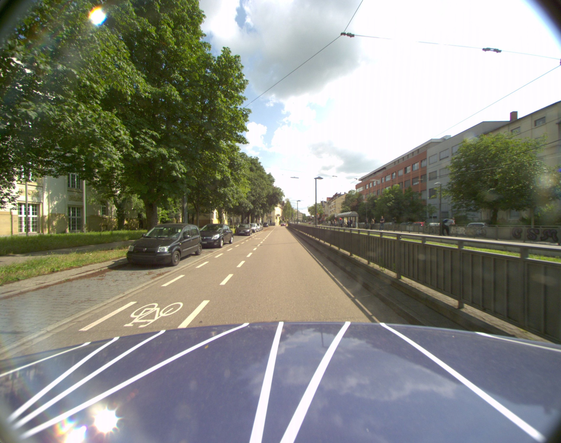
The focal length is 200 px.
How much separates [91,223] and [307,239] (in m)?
28.5

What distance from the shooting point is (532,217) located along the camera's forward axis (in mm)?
20489

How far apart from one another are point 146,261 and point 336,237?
724cm

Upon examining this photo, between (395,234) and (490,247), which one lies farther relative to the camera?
(395,234)

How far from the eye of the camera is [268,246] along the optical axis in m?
13.4

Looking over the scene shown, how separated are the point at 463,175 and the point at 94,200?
45344mm

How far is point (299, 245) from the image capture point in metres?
13.5

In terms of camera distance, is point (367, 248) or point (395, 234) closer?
point (367, 248)

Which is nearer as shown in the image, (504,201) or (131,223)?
(504,201)

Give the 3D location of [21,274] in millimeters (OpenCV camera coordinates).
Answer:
(-7745, 1512, 5874)

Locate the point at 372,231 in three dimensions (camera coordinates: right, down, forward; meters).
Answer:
(11.44, 1.03, 24.84)

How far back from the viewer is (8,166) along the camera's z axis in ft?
24.3

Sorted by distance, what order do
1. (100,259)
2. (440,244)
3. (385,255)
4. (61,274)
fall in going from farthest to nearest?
(440,244) → (100,259) → (61,274) → (385,255)

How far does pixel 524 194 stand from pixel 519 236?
1039cm

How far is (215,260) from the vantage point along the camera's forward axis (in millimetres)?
8861

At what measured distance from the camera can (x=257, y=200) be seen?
3894 cm

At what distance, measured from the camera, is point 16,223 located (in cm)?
1858

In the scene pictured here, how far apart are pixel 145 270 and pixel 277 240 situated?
36.3 feet

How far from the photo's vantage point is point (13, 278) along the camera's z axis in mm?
5488

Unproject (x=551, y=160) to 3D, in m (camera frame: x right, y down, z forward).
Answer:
(38.87, -9.03, 28.37)

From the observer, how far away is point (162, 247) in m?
6.80

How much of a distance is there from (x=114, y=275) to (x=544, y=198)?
97.5 ft

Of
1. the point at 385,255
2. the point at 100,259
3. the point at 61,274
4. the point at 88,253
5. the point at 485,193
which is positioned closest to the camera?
the point at 385,255
